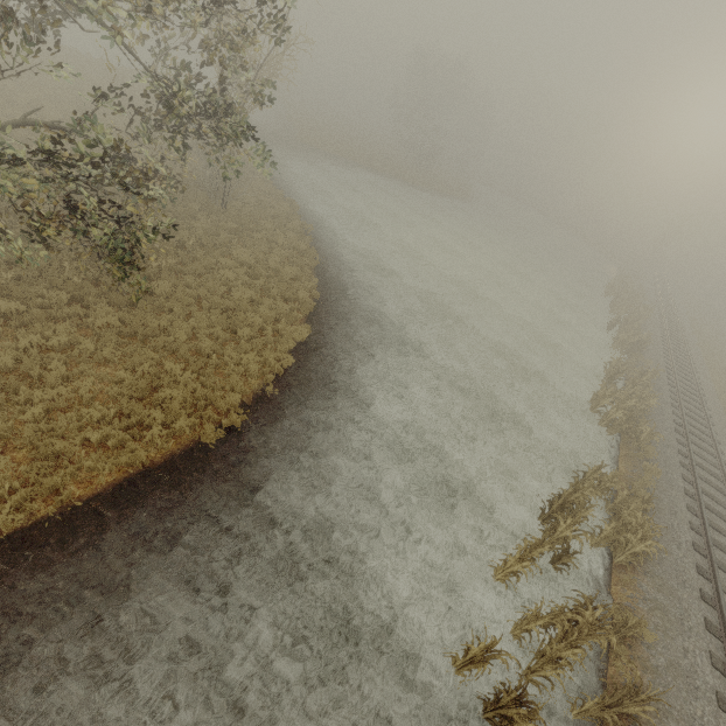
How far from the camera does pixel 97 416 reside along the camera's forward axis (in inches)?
344

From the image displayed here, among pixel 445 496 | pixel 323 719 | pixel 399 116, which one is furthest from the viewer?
pixel 399 116

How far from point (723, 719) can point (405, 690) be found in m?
7.43

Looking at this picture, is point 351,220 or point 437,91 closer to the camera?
point 351,220

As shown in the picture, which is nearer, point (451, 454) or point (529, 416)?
point (451, 454)

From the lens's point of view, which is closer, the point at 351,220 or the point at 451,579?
the point at 451,579

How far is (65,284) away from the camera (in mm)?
10893

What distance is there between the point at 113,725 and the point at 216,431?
561 cm

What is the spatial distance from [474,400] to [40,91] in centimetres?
3024

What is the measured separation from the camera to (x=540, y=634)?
9.28 m

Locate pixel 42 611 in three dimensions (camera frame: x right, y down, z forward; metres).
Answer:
(-5.38, 4.16, 6.35)

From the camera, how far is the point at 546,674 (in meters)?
7.83

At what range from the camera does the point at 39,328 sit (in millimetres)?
9741

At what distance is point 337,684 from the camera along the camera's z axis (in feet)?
23.4

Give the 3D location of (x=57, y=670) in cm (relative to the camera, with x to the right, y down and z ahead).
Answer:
(-480, 483, 595)

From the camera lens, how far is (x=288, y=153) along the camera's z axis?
33.4 m

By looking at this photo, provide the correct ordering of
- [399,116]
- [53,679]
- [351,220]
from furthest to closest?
1. [399,116]
2. [351,220]
3. [53,679]

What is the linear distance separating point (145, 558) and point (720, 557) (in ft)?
56.6

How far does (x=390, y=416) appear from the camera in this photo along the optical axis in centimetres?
1304
